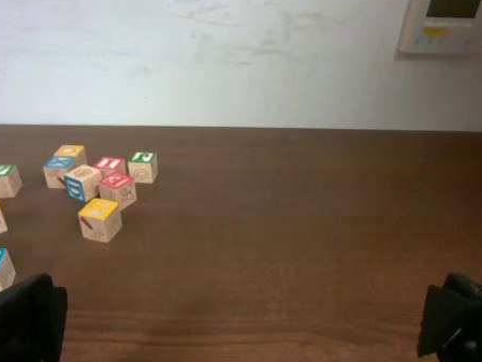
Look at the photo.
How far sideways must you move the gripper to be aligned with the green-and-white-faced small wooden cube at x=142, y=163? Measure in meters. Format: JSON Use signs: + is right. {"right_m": -0.110}
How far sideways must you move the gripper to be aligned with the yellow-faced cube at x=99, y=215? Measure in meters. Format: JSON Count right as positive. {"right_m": -0.129}
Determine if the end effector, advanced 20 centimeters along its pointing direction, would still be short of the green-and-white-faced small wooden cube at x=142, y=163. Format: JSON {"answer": true}
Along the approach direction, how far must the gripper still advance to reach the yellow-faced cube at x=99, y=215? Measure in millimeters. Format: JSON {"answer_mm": 224}
